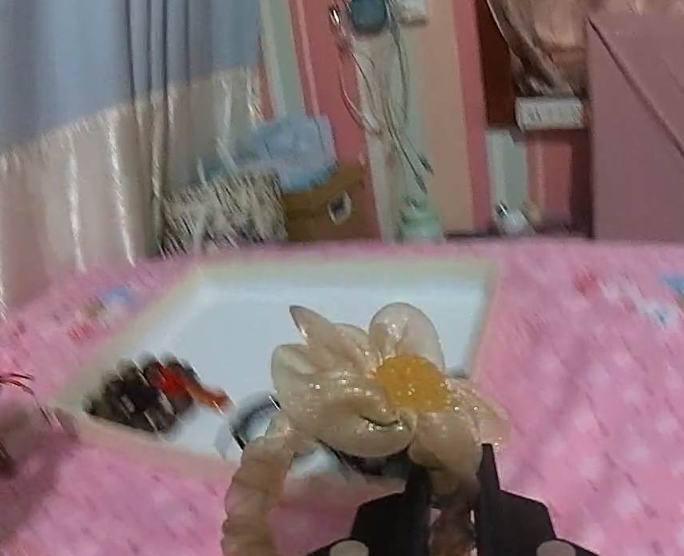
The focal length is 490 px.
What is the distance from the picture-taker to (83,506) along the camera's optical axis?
0.950 feet

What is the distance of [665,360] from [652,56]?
2.651 ft

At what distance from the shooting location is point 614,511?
197 millimetres

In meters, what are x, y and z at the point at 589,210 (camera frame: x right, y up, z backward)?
(0.521, 0.156, -0.949)

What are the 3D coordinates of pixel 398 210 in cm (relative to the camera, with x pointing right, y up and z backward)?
(14.1, 17.2, -123.4)

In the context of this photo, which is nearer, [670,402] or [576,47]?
[670,402]

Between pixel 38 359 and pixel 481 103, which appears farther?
pixel 481 103

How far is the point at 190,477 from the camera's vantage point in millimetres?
298

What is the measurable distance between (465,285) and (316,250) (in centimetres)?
20.8

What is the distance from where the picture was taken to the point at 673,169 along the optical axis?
805 millimetres

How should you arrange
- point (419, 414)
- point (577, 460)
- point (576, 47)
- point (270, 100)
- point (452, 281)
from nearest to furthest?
1. point (419, 414)
2. point (577, 460)
3. point (452, 281)
4. point (576, 47)
5. point (270, 100)

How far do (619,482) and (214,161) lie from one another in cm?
109.9

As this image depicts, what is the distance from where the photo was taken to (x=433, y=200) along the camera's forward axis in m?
1.189

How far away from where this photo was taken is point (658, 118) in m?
0.791

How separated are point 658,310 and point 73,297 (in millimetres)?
704

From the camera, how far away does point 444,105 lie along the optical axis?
1.075 meters

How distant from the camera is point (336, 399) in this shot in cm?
11.0

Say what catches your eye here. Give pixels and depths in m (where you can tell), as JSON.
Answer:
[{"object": "cream flower scrunchie", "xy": [368, 398], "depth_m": 0.108}, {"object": "tray", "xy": [320, 303]}]
